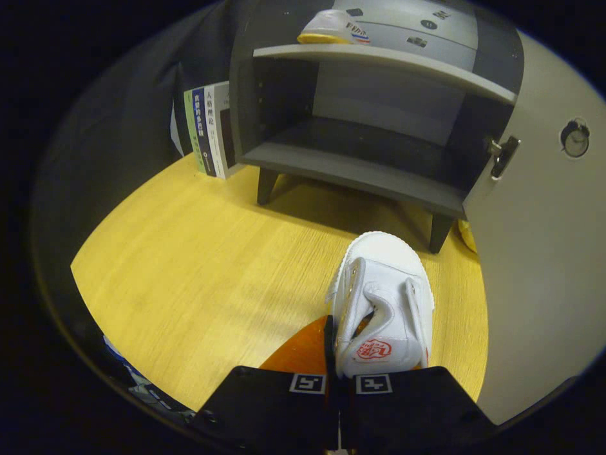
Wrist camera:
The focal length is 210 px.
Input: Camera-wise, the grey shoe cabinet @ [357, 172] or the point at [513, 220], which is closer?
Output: The point at [513, 220] is nearer the lens.
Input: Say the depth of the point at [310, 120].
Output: Maybe 0.435 m.
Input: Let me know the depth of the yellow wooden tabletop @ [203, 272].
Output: It's roughly 0.293 m from the lens.
